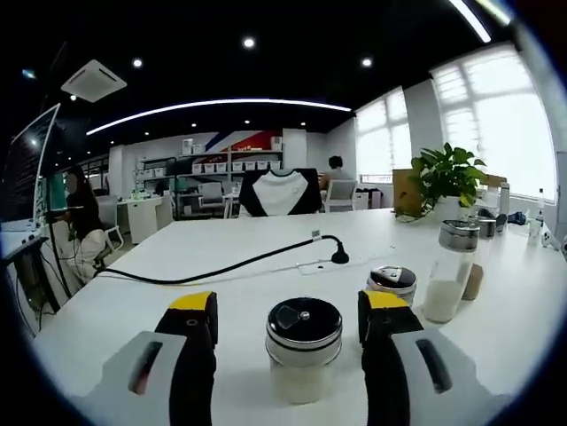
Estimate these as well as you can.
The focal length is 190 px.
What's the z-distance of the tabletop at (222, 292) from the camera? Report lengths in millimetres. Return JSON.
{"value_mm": 257}
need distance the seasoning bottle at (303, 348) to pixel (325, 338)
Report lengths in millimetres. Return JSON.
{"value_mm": 12}
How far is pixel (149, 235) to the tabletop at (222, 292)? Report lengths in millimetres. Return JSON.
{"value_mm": 3092}
